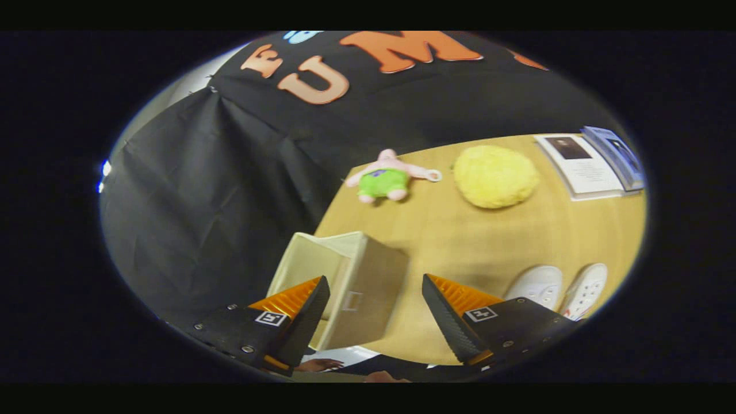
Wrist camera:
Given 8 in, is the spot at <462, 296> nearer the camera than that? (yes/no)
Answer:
Yes.
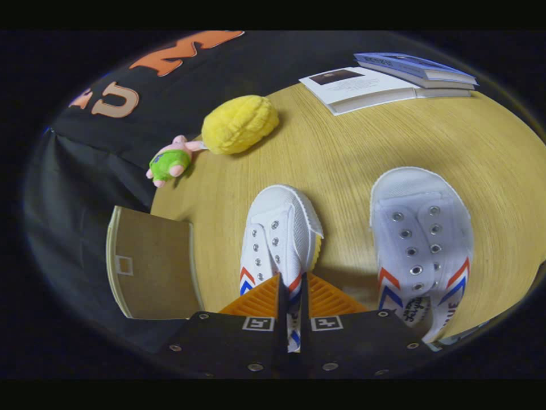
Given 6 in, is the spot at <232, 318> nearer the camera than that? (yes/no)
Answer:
Yes.
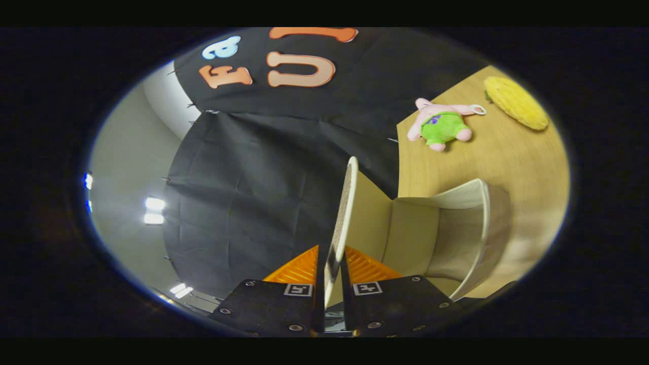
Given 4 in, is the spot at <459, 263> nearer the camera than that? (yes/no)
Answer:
No.
